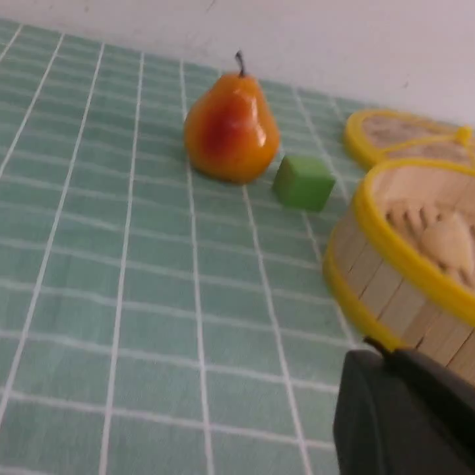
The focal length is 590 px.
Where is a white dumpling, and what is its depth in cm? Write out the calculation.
Location: (444, 239)
Edges: (437, 221), (462, 270)
Apparent span = sqrt((462 - 437)^2 + (270 - 221)^2) = 55 px
Actual span: about 3.8 cm
Distance from the camera = focal length * actual span / apparent span = 590 * 3.8 / 55 = 40.8 cm
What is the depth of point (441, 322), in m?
0.328
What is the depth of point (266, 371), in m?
0.326
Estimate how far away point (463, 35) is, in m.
0.720
